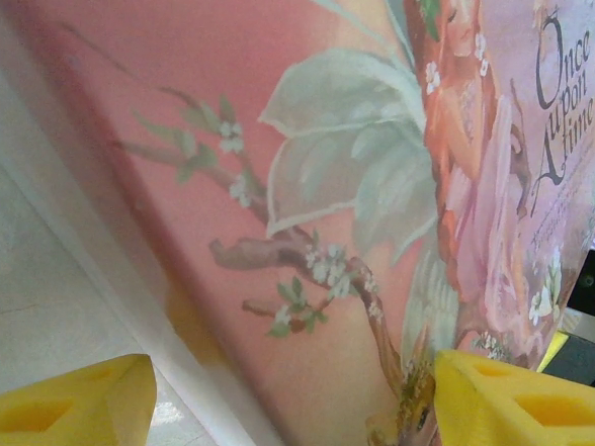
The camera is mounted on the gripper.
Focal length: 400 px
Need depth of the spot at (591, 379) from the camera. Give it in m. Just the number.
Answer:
0.202
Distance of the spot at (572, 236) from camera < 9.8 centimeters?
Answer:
no
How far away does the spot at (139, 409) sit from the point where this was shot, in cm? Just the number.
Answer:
8.3
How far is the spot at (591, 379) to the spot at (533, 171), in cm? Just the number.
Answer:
14.7
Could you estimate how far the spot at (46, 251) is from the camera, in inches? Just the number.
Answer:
4.1
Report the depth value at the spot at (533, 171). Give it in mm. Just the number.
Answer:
120
